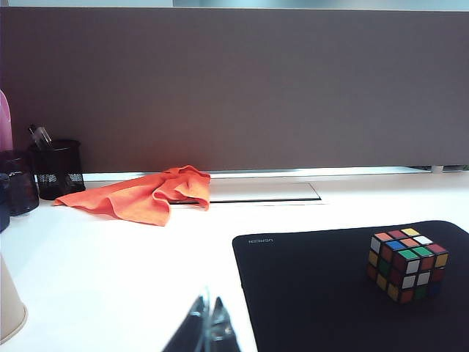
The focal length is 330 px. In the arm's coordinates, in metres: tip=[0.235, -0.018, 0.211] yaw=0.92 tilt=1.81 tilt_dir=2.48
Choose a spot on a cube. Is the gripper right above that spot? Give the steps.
Cube: at (408, 265)
Where the gripper would land: below the picture
Error right in the picture: about 0.177 m
Error up in the picture: about 0.230 m
Picture right, in the arm's axes = (cos(yaw), sin(yaw)) = (cos(0.92), sin(0.92)) = (0.606, 0.796)
Picture up, in the arm's axes = (-sin(yaw), cos(yaw)) = (-0.796, 0.606)
Move = error right * picture right + error up * picture up = 0.177 * (0.606, 0.796) + 0.230 * (-0.796, 0.606) = (-0.076, 0.280) m
Goal = tip + move = (0.235, -0.018) + (-0.076, 0.280) = (0.159, 0.262) m
Distance to move = sqrt((-0.076)^2 + 0.280^2) = 0.290 m
Lined up (within 0.02 m)? 0.290 >= 0.02, so no
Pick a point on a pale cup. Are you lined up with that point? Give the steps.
Pale cup: at (9, 312)
Where the gripper would land: below the picture
Error right in the picture: about -0.227 m
Error up in the picture: about 0.198 m
Picture right, in the arm's axes = (cos(yaw), sin(yaw)) = (cos(0.92), sin(0.92)) = (0.606, 0.796)
Picture up, in the arm's axes = (-sin(yaw), cos(yaw)) = (-0.796, 0.606)
Move = error right * picture right + error up * picture up = -0.227 * (0.606, 0.796) + 0.198 * (-0.796, 0.606) = (-0.295, -0.061) m
Goal = tip + move = (0.235, -0.018) + (-0.295, -0.061) = (-0.060, -0.079) m
Distance to move = sqrt((-0.295)^2 + (-0.061)^2) = 0.301 m
Lined up (within 0.02 m)? 0.301 >= 0.02, so no
